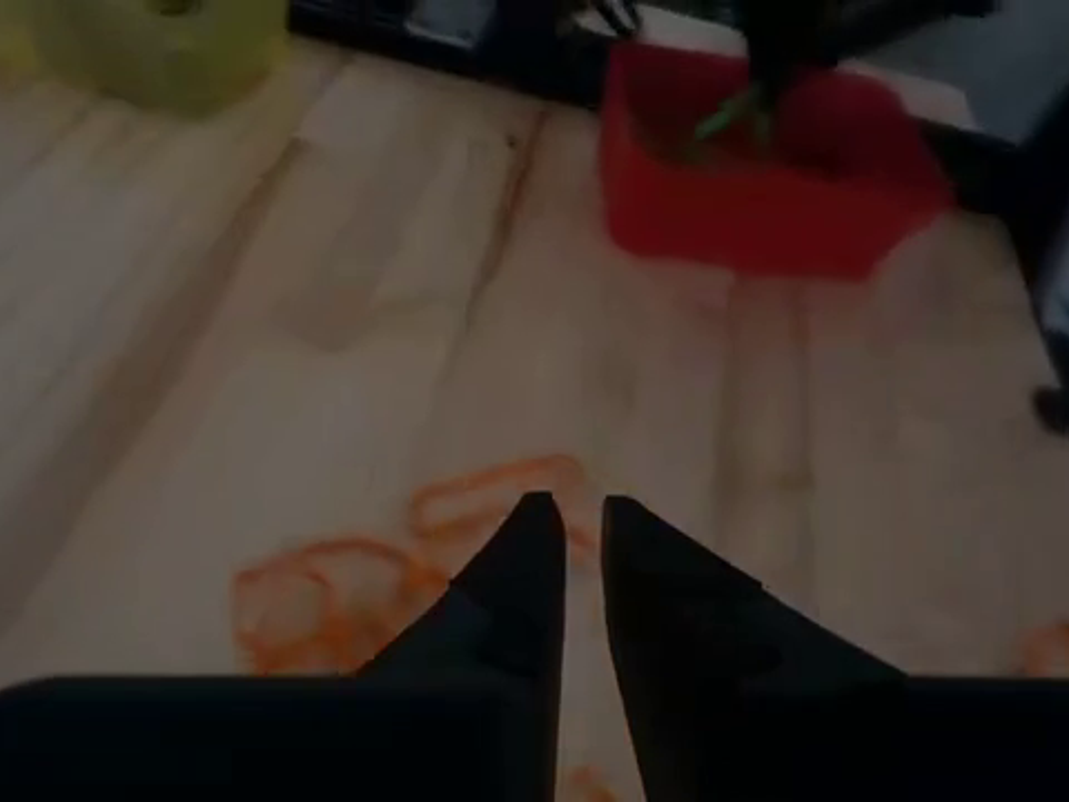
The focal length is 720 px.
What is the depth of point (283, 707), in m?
0.035
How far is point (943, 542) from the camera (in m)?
0.332
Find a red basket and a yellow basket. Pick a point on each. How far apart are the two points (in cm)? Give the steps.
Red basket: pixel (811, 212), depth ≈ 39.2 cm
Yellow basket: pixel (172, 54), depth ≈ 39.7 cm
Gap in the image plane ≈ 36.3 cm
Depth gap = 39.7 − 39.2 = 0.5 cm
Straight-line distance = √(gap in the image plane² + depth gap²) = √(36.3² + 0.5²) = 36.3 cm
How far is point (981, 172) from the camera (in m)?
0.500
